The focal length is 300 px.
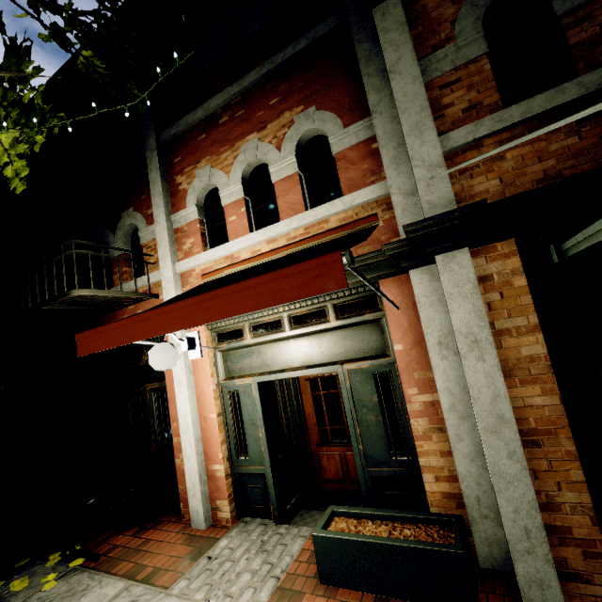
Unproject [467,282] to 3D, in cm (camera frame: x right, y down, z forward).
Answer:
(153, -17, 278)

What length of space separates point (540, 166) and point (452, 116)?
3.16 ft

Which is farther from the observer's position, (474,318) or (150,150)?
(150,150)

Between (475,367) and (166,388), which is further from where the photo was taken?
(166,388)

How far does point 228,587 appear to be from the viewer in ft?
10.9

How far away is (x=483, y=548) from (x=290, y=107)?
5856mm

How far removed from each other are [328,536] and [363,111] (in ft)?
16.3

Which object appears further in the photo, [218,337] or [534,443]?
[218,337]

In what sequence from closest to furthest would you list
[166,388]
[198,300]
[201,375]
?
[198,300], [201,375], [166,388]

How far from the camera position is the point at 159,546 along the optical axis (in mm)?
4402

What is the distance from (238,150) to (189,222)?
147 cm

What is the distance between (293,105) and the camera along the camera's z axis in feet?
14.5

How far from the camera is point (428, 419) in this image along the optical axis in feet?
11.2

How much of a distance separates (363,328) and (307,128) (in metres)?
2.91

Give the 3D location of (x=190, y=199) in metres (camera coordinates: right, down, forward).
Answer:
(-1.92, -1.76, 5.24)

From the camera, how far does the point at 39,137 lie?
12.2 feet

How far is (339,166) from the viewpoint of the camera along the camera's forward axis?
405cm

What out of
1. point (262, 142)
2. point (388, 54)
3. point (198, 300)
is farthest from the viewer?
point (262, 142)

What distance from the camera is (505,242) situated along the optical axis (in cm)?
279

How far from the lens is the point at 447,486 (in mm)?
3314

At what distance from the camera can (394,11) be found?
3188mm

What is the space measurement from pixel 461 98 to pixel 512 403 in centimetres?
298

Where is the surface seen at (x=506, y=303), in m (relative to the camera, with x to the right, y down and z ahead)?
(1.89, 0.02, 2.77)
